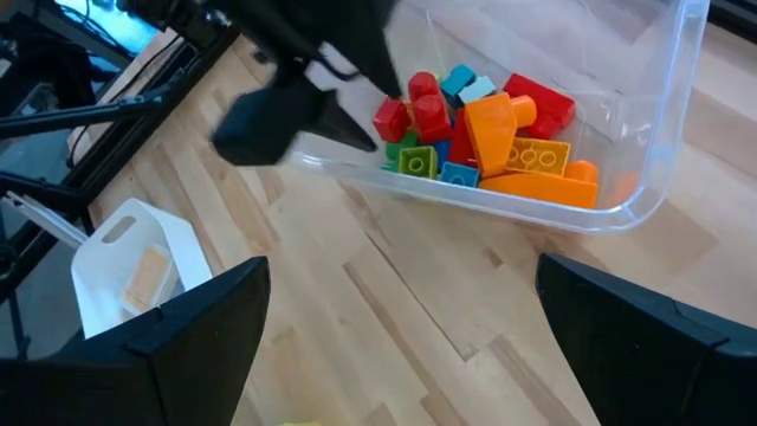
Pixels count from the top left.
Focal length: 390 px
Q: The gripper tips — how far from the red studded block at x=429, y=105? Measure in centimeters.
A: 27.1
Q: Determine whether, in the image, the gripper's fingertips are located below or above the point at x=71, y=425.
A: above
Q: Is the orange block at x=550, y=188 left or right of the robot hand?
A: right
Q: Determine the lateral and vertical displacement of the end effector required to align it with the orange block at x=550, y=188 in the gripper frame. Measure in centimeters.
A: right by 13.1 and down by 3.6
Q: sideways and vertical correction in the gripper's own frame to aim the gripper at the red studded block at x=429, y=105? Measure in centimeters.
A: right by 3.8 and up by 2.4
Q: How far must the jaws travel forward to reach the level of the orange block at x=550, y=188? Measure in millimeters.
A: 204
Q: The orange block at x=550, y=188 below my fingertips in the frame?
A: no
